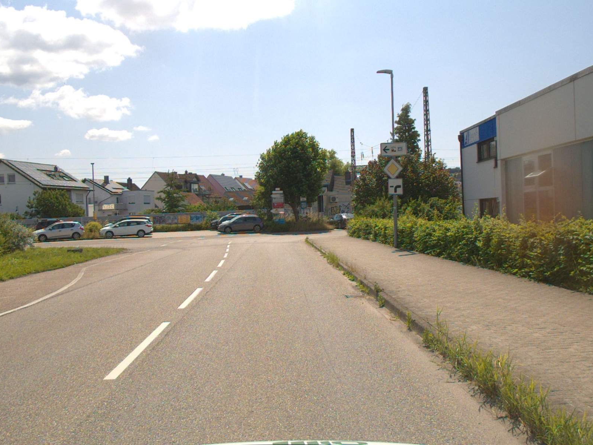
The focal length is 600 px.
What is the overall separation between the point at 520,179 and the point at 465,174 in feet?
53.2

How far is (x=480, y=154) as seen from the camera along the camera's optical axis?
32642mm

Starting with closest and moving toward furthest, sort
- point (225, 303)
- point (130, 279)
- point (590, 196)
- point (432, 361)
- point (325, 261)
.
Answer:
point (432, 361)
point (225, 303)
point (590, 196)
point (130, 279)
point (325, 261)

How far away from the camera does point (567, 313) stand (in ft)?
25.3

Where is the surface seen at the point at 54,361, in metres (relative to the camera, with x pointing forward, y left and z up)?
(6.94, 2.82, -1.54)

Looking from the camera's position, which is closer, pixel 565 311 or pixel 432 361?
pixel 432 361

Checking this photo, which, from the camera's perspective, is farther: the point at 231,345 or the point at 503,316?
the point at 503,316

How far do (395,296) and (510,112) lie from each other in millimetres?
10851

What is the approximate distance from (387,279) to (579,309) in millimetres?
5216

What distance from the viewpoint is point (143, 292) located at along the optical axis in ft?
43.8

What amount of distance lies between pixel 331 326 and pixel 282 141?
4860 centimetres

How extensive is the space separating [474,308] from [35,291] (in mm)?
11233

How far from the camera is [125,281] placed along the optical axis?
53.7ft

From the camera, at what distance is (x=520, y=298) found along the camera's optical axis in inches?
361

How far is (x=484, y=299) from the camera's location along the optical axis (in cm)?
923

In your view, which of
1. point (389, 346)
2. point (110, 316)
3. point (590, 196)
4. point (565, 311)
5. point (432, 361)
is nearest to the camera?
point (432, 361)

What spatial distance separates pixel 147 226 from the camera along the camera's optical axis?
171 ft

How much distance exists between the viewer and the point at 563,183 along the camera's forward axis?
52.2 feet

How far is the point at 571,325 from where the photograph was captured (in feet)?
23.0

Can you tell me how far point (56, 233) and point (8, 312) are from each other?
41.3 metres

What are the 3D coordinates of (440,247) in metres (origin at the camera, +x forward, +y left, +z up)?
(17.75, -4.25, -0.71)

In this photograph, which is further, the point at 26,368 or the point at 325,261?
the point at 325,261

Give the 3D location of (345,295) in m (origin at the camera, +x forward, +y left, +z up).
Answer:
(11.62, -0.95, -1.35)
